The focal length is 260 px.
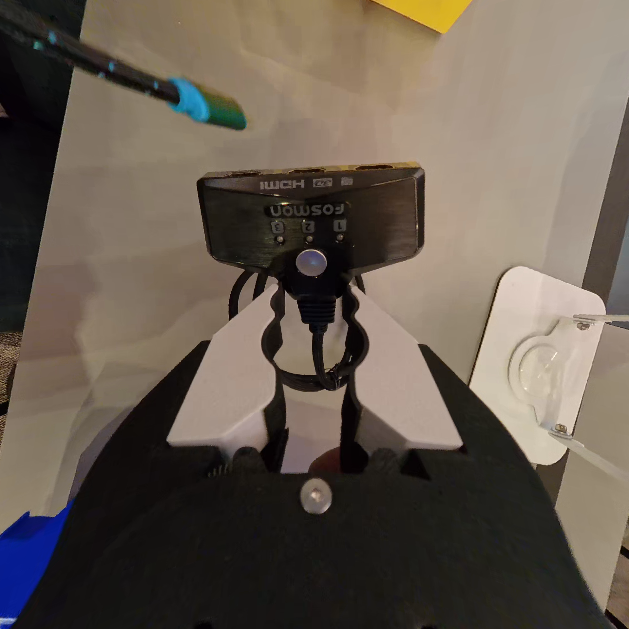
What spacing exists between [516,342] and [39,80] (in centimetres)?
56.4

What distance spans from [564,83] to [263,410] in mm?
490

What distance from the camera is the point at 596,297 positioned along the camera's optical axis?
336 millimetres

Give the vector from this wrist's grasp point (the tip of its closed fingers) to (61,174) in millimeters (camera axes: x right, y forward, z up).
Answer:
(-212, 67, 102)

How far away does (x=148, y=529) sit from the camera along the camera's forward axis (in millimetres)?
45

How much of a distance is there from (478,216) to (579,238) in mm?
148

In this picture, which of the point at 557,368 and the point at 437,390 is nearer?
the point at 437,390

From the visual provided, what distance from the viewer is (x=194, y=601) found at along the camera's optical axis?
0.038 m

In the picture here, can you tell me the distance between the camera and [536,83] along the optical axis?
0.993ft

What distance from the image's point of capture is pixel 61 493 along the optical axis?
236 millimetres

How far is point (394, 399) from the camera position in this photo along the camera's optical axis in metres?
0.073

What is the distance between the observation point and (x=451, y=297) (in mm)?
301

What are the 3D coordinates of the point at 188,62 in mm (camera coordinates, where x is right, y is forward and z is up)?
(-112, 233, 223)

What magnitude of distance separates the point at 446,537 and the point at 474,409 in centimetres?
3.6

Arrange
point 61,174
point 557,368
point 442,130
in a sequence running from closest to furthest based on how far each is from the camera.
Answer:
point 61,174 → point 442,130 → point 557,368

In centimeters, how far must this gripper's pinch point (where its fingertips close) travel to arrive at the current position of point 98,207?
21.5

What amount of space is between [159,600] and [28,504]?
1.066 feet

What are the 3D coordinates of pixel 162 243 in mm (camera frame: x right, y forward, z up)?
(-138, 239, 65)

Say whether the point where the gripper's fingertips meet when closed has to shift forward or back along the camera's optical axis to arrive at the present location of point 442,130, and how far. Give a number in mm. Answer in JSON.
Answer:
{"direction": "forward", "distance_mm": 132}

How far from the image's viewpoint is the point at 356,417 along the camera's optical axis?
71 mm

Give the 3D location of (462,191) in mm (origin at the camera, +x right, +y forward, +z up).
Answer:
(165, 294, 138)

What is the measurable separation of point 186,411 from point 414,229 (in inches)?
4.33

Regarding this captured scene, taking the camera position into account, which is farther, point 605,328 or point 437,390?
point 605,328

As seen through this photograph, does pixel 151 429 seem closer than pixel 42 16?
Yes

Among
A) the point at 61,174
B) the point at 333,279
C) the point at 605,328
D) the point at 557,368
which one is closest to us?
the point at 333,279

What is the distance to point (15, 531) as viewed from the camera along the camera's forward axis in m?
0.191

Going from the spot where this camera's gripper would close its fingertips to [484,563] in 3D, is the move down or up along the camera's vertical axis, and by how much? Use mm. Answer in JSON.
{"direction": "down", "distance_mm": 54}
